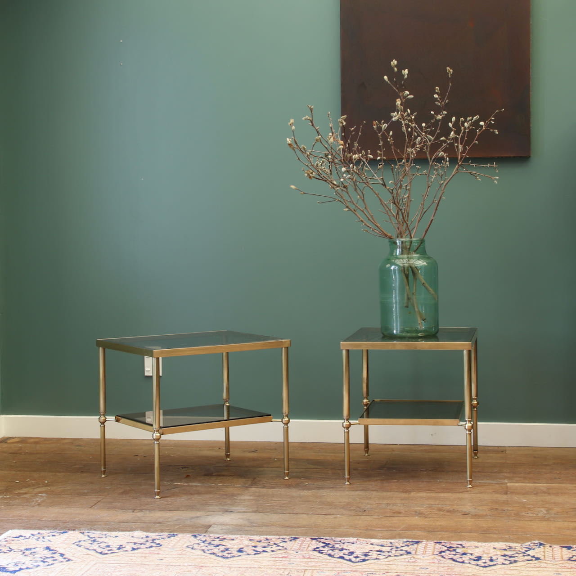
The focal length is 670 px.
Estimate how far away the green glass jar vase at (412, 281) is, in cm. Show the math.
Edge pixels: (409, 239), (408, 337)
Physical size ≈ 35.9 cm
Size in pixels = sqrt((409 - 408)^2 + (337 - 239)^2) = 98 px
Distance from the camera = focal length * physical size / size in pixels = 670 * 35.9 / 98 = 245.4 cm
